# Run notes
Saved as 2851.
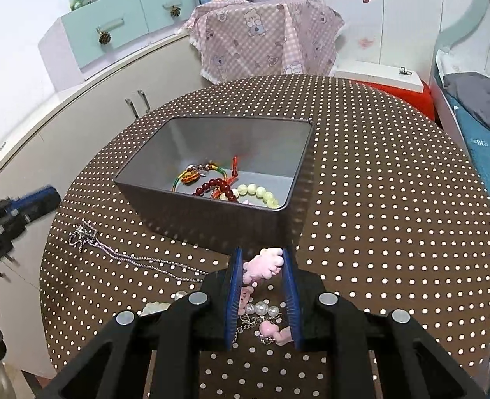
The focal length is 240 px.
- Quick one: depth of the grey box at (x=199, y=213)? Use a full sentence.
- From where the picture was taken, the grey box at (x=199, y=213) is about 154 mm away.
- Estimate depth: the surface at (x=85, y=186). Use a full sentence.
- The camera is separated from the surface at (x=85, y=186) by 300 mm.
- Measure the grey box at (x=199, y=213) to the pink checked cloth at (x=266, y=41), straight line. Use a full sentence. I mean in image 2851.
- Going straight from the grey box at (x=199, y=213) to the pink checked cloth at (x=266, y=41) covers 968 mm.
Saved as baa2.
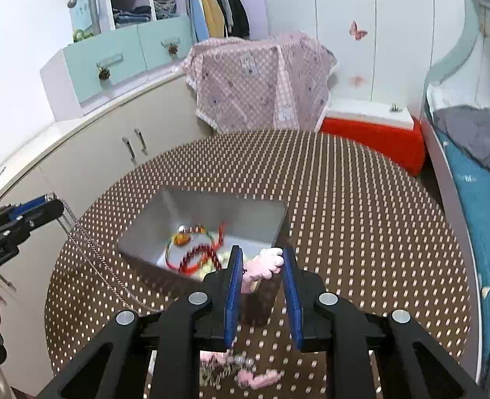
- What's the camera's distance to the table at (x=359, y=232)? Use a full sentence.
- From where the picture was taken, the table at (x=359, y=232) is about 251 mm away.
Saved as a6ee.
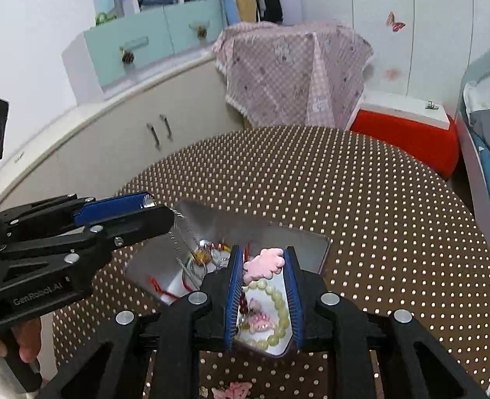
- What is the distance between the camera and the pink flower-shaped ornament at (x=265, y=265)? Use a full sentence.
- Measured from the camera, the pink flower-shaped ornament at (x=265, y=265) is 117 mm away.
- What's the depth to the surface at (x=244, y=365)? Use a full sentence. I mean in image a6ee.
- The surface at (x=244, y=365) appears at a camera distance of 166 mm.
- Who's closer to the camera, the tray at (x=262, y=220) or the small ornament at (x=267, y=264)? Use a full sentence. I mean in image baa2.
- Comparing the tray at (x=262, y=220) with the small ornament at (x=267, y=264), the nearer to the camera is the small ornament.
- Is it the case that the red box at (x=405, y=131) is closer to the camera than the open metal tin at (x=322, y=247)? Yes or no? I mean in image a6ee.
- No.
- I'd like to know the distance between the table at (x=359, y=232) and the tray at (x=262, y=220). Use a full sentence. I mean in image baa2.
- The table at (x=359, y=232) and the tray at (x=262, y=220) are 115 mm apart.
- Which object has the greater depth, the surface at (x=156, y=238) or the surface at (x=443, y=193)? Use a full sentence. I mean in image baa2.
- Of the surface at (x=156, y=238) and the surface at (x=443, y=193), the one sitting further away is the surface at (x=443, y=193).
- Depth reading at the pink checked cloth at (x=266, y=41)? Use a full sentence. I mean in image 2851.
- As far as I can tell, the pink checked cloth at (x=266, y=41) is 848 mm from the camera.
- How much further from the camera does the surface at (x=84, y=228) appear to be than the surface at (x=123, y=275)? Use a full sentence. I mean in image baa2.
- The extra depth of the surface at (x=84, y=228) over the surface at (x=123, y=275) is 78 mm.
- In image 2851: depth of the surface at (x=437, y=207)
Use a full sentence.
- Seen from the camera, the surface at (x=437, y=207) lies at a depth of 173 mm.
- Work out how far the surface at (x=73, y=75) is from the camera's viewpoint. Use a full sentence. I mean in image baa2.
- The camera sees the surface at (x=73, y=75) at a depth of 627 mm.
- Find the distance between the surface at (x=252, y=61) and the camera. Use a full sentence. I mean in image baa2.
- The surface at (x=252, y=61) sits 909 mm from the camera.
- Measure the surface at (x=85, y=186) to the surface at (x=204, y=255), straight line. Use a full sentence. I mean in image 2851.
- Between the surface at (x=85, y=186) and the surface at (x=204, y=255), the distance is 239 mm.
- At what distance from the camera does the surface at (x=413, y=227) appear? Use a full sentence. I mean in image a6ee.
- Measured from the camera, the surface at (x=413, y=227) is 224 mm away.
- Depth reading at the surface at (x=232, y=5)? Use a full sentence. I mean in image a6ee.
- Along the camera's viewing axis, the surface at (x=232, y=5) is 927 mm out.
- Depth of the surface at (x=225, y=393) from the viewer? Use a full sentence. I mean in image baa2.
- The distance from the camera to the surface at (x=225, y=393) comes out to 149 mm.
